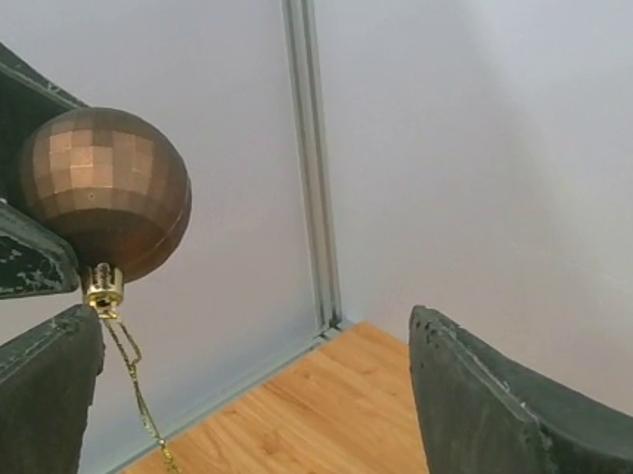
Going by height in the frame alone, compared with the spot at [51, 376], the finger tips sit higher.
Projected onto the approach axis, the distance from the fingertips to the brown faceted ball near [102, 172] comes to 0.029 meters.
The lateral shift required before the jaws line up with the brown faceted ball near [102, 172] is 0.036 meters to the left.
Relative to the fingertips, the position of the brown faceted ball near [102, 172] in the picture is higher.
